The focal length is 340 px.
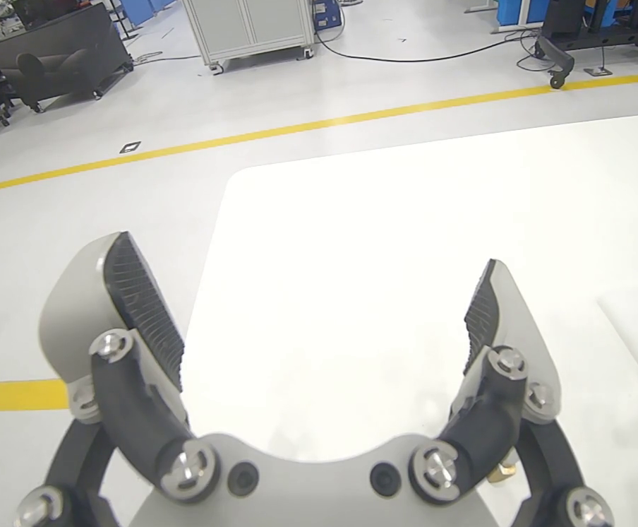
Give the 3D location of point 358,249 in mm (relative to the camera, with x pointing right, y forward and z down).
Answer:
(41, 343, -15)

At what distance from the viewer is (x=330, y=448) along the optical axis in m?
0.24

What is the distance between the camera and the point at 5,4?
2548 millimetres

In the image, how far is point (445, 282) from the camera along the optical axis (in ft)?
0.99

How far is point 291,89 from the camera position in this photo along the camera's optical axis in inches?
94.22

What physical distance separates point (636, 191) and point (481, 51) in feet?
8.46

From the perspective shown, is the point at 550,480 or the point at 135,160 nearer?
the point at 550,480

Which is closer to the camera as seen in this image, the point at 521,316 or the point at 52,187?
the point at 521,316

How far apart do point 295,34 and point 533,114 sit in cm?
210.5

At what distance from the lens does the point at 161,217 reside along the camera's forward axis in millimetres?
1593

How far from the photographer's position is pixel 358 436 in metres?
0.24

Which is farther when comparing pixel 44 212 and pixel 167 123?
pixel 167 123

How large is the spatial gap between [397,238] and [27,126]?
3912mm

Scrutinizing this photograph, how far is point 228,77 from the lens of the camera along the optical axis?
277.0 cm

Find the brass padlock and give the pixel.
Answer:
(503, 473)

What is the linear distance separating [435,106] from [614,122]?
1.70 meters

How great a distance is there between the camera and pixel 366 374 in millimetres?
263

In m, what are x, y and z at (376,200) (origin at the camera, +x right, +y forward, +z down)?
(0.066, 0.384, -0.073)
